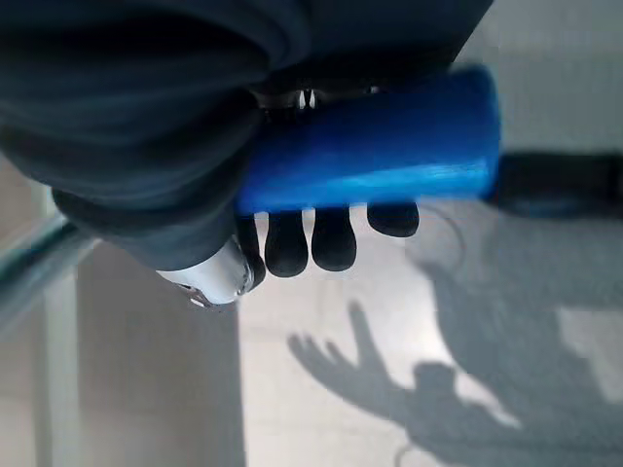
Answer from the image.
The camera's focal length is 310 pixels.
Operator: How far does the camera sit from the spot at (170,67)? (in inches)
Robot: 1.7 in
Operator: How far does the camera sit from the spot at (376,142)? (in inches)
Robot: 3.2 in
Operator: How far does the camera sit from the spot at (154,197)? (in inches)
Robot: 2.3 in
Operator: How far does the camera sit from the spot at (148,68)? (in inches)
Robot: 1.7 in
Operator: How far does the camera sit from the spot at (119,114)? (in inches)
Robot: 1.7 in
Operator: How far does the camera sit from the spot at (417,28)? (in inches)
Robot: 2.7 in
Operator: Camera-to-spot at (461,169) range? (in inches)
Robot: 3.2 in
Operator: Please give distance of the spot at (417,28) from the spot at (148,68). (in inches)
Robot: 2.3 in
